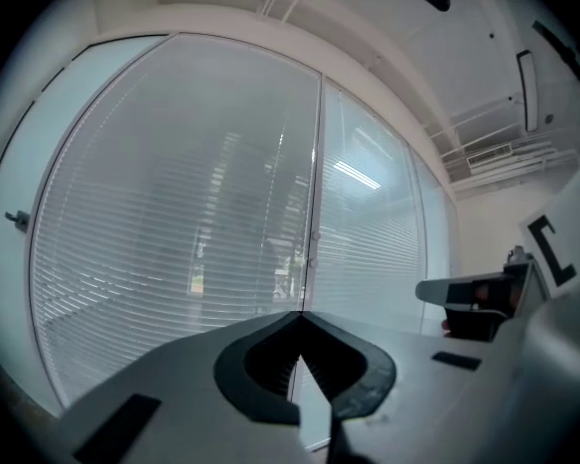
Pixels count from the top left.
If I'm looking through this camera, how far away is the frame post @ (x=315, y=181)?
63.2 cm.
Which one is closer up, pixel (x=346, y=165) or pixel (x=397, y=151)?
Pixel (x=346, y=165).
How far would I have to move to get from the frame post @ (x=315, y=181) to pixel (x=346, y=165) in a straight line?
27.8 cm.
